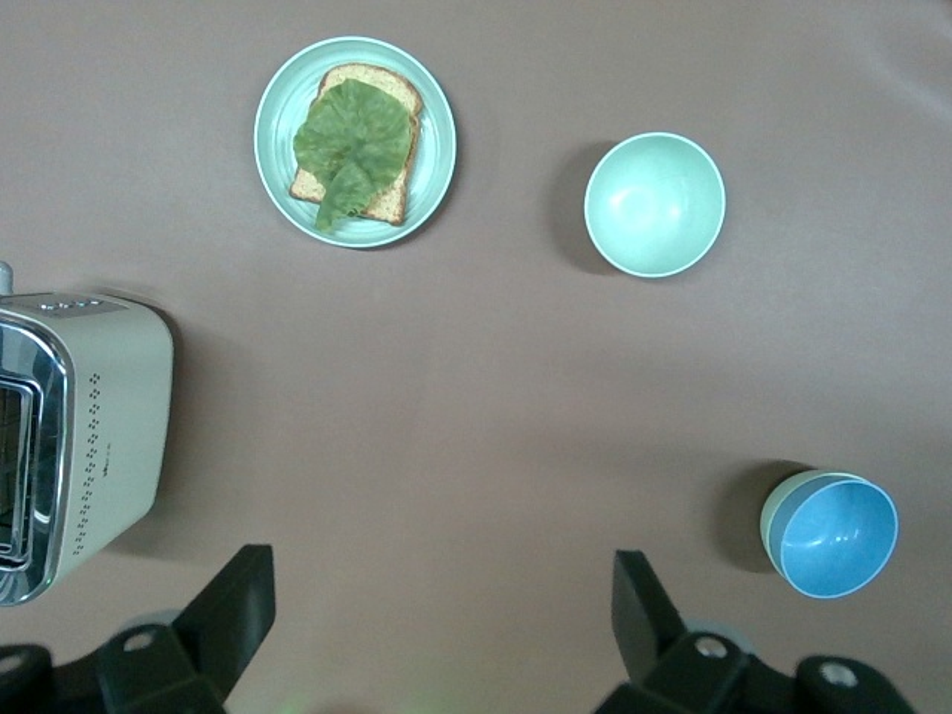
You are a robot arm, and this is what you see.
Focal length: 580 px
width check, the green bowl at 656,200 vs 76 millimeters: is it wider Yes
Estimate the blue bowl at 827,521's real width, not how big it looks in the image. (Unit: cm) 13.3 centimeters
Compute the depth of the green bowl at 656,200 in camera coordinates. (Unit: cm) 58.7 centimeters
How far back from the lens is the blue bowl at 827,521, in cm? 63.7 centimeters
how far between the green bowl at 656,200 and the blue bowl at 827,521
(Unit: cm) 40.4 centimeters
